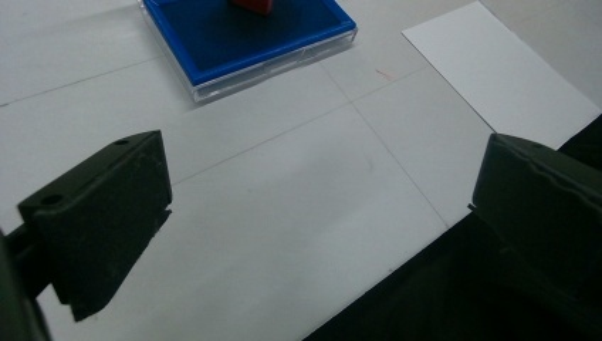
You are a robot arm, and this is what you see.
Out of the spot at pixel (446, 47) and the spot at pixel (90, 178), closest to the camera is the spot at pixel (90, 178).
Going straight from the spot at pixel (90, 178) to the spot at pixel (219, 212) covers 11 cm.
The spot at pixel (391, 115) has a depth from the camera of 22 cm.
